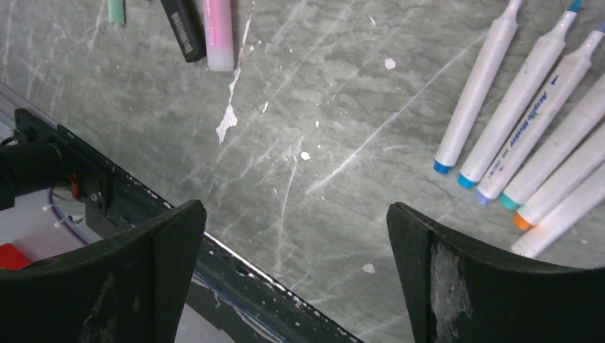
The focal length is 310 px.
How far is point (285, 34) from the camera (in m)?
0.23
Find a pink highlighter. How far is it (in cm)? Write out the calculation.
Location: (221, 28)
Opposite edges: (205, 36), (232, 34)
Span in pixels = √((232 - 205)² + (36 - 34)²) = 27 px
Physical span ≈ 2.1 cm
Distance from the camera = focal length · physical span / span in pixels = 310 · 2.1 / 27 = 24.1 cm
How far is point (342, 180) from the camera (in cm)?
24.5
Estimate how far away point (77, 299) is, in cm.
6.7
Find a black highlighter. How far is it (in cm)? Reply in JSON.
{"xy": [187, 38], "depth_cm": 25.9}
